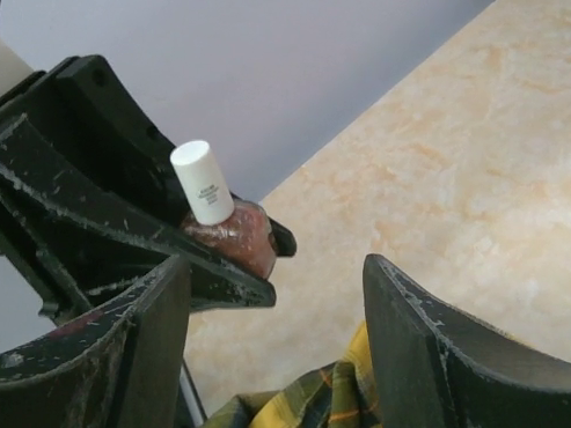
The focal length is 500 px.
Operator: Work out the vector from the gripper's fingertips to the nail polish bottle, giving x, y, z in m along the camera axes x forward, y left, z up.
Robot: (0.050, 0.021, 0.010)
